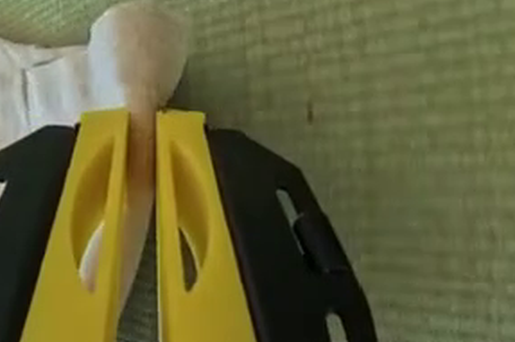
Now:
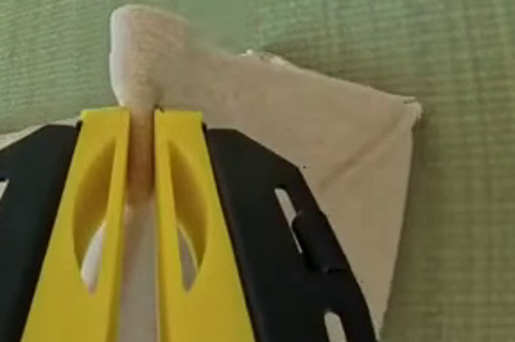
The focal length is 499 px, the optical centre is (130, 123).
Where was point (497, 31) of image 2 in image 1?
out of view
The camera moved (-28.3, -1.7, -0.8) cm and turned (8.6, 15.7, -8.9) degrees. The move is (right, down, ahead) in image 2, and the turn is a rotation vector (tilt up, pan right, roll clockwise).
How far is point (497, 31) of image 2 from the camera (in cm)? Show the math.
In image 1: out of view, so can't triangulate
Depth: about 28.2 cm
